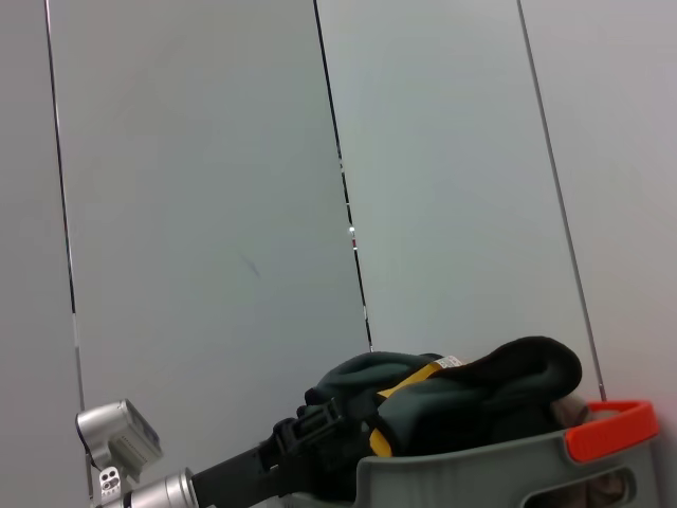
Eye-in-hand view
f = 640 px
<question>Let me know the depth of the towel at (465,392). In inches, please. A rough figure will do. Say it as you would aloud.</question>
<answer>Twenty-one inches.</answer>
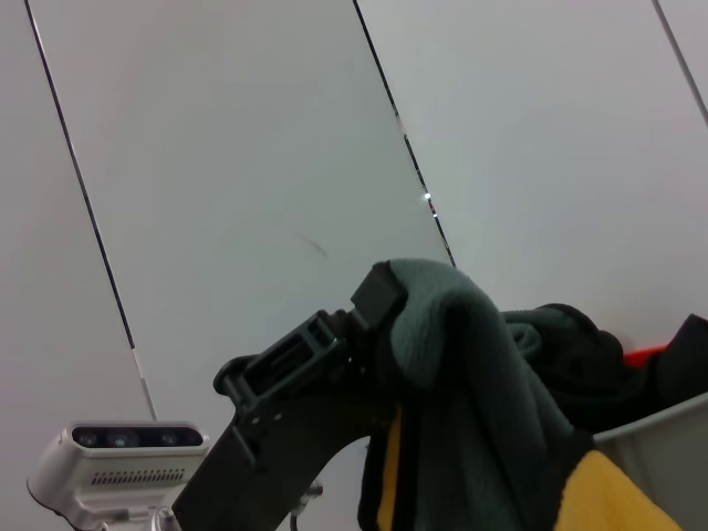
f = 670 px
<question>Let me know the depth of the spot at pixel (431,97). In inches, please. A rough figure will do. Say it as you would aloud.</question>
<answer>Thirty-three inches.</answer>
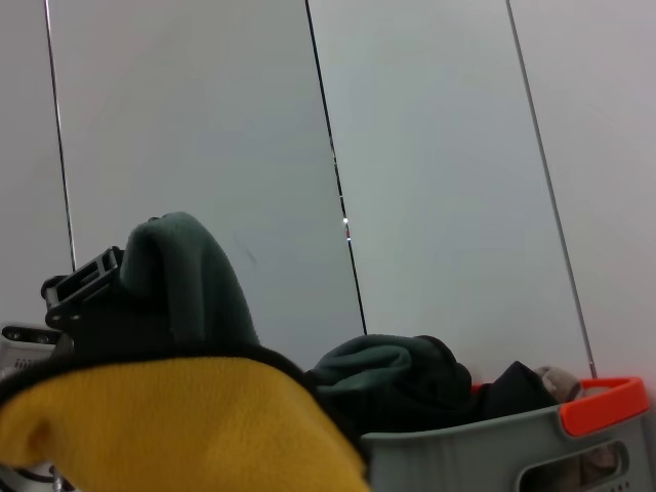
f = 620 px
<question>Let me know the depth of the spot at pixel (322,19). In inches, please. A rough figure will do. Say it as you would aloud.</question>
<answer>Forty-one inches.</answer>
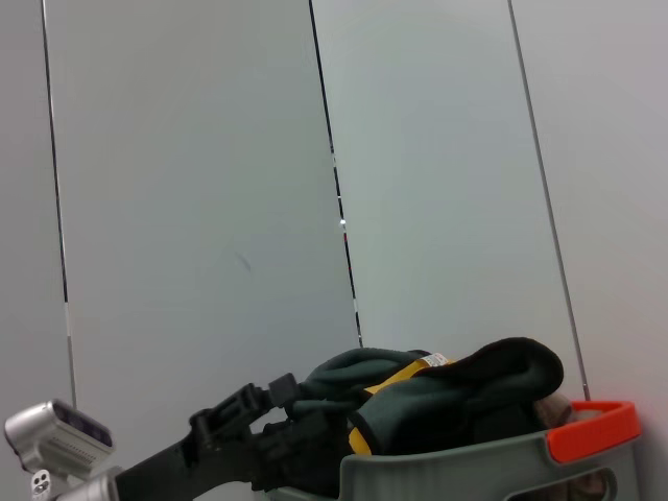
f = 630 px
<question>Let me know the depth of the towel at (449,391). In inches, please. A rough figure will do. Say it as you would aloud.</question>
<answer>Twenty inches.</answer>
